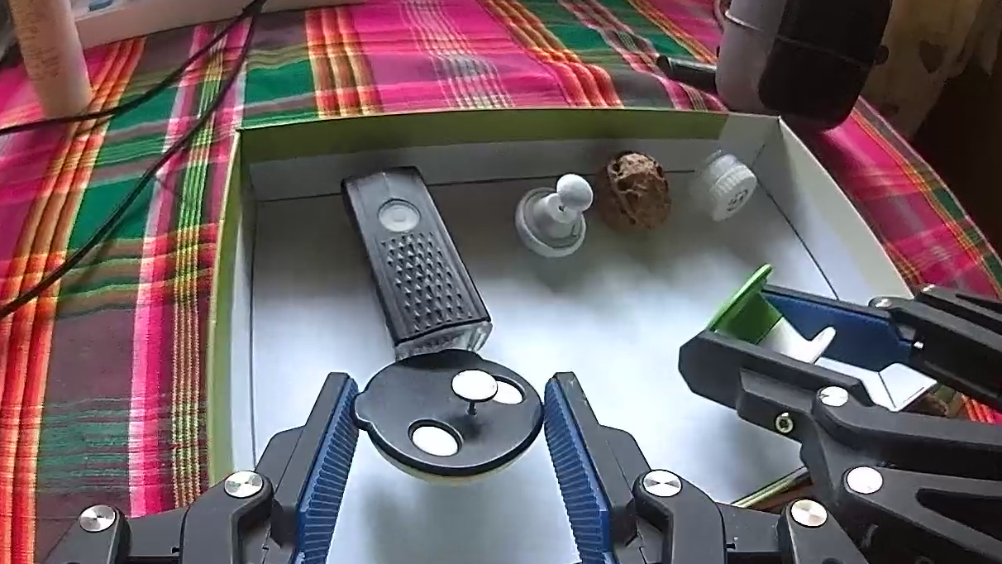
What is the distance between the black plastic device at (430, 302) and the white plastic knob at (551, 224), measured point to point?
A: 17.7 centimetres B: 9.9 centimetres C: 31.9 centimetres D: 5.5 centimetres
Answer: D
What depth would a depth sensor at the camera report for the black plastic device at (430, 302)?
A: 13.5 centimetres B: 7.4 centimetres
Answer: A
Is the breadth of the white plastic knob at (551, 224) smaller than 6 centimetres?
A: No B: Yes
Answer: B
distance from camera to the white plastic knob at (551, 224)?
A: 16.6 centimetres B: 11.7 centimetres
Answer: A
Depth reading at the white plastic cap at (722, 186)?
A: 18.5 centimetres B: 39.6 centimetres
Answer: A
